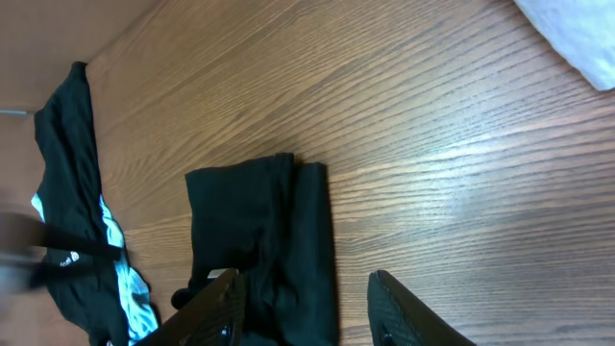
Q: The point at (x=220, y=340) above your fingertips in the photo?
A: No.
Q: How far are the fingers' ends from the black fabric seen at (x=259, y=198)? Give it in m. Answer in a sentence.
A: The distance separating the black fabric seen at (x=259, y=198) from the fingertips is 0.287 m.
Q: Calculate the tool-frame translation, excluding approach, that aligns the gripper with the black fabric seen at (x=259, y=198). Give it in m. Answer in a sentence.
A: The in-plane displacement from the gripper axis to the black fabric seen at (x=259, y=198) amounts to 0.056 m to the left and 0.115 m down.
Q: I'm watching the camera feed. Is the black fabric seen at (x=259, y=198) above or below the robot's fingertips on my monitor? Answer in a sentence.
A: In the photo, the black fabric seen at (x=259, y=198) is above the robot's fingertips.
